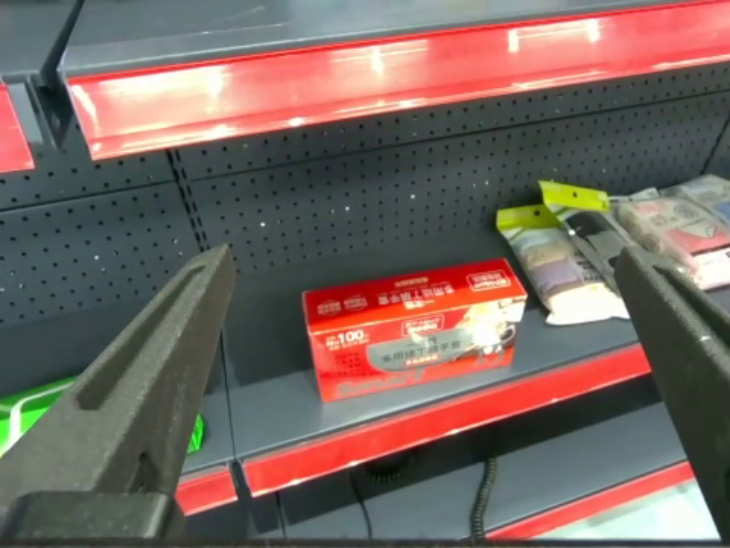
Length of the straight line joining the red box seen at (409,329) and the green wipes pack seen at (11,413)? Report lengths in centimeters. 43.0 centimeters.
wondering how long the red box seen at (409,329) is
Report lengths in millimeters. 232 millimeters.
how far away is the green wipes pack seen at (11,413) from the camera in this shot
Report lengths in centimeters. 52.2 centimeters.
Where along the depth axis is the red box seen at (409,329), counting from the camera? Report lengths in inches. 20.8 inches.
